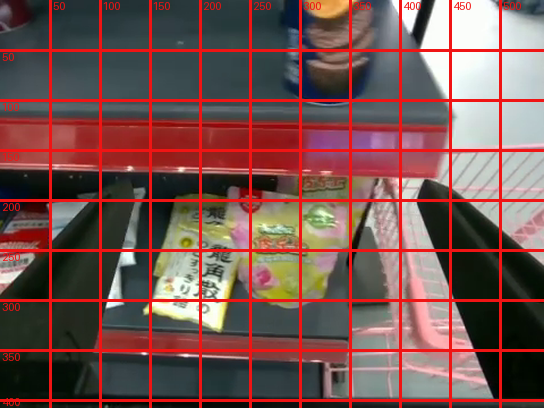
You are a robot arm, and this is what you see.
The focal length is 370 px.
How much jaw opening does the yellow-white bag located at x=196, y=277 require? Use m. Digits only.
0.120

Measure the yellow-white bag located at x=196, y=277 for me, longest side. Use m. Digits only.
0.174

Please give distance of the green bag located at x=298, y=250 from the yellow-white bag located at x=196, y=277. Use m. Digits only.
0.190

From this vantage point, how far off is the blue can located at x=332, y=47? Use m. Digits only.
0.242

